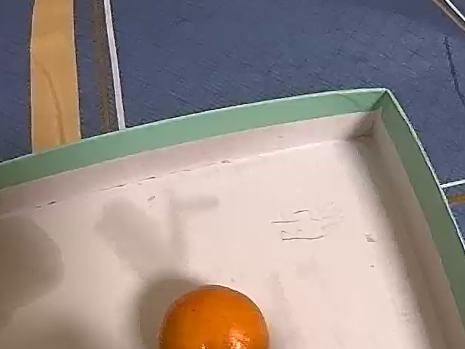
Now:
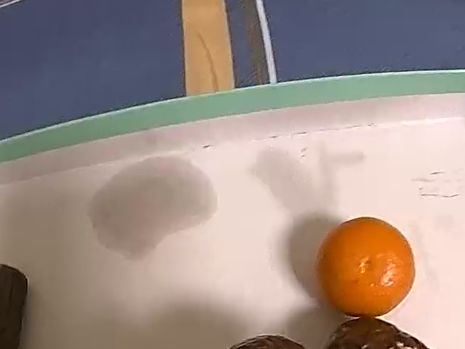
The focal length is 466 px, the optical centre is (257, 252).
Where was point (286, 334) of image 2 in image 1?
out of view
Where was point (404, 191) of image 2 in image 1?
[263, 238]
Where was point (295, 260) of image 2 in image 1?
[144, 329]
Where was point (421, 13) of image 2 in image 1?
[289, 20]
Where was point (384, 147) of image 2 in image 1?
[240, 187]
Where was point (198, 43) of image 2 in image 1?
[45, 80]
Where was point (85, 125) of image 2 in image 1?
out of view
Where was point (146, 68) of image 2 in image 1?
out of view
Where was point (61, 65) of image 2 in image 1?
out of view
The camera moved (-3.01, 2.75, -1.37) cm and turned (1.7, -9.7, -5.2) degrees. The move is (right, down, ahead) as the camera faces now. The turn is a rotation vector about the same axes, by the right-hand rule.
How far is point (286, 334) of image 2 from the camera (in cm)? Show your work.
In image 1: out of view, so can't triangulate
Depth by eye ≈ 17.4 cm
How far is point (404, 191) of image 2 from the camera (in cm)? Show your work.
In image 1: (263, 238)
Lens distortion: too large to triangulate
Depth by eye ≈ 19.2 cm
